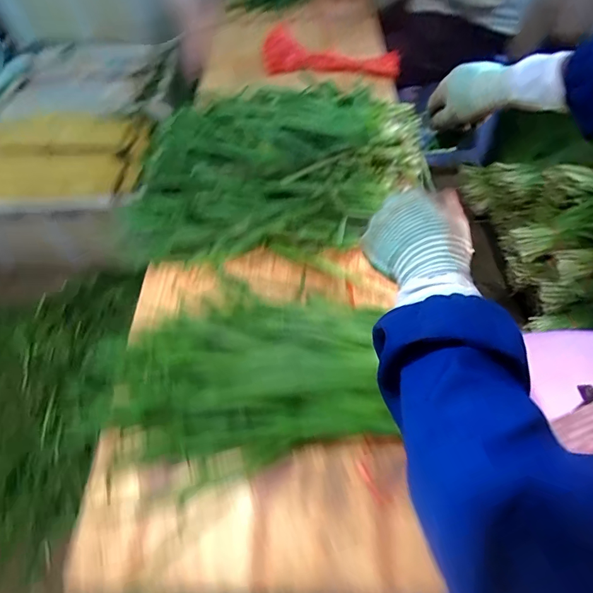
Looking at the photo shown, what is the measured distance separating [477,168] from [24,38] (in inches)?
70.09

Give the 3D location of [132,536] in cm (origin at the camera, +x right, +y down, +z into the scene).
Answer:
(-17.7, 25.8, 44.0)

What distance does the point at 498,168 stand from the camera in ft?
4.788

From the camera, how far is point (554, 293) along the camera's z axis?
1.195 metres

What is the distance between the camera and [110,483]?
0.465 metres

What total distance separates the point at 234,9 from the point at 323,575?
1.409m

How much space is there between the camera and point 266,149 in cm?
67.4

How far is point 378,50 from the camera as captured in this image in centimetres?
121.9

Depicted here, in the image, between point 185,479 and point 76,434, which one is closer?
point 185,479

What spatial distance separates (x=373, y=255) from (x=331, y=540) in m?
0.312

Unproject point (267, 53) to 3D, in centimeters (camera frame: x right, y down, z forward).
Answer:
(-6.9, -56.7, 95.8)

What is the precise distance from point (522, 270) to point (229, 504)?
1159 mm

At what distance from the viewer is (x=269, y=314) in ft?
1.772

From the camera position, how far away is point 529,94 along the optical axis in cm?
47.1

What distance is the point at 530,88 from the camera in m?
0.468

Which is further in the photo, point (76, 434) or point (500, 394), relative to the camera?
point (76, 434)

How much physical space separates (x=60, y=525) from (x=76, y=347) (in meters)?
0.444

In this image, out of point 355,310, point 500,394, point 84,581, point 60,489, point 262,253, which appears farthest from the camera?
point 60,489

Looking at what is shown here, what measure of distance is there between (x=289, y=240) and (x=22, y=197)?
958 millimetres

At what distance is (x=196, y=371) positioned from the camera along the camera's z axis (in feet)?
1.606

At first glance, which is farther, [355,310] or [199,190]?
[199,190]

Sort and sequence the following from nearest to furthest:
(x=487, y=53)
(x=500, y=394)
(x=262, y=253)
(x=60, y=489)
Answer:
(x=500, y=394) → (x=262, y=253) → (x=60, y=489) → (x=487, y=53)

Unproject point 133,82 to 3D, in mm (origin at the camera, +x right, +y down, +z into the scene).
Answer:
(-615, -807, 1544)
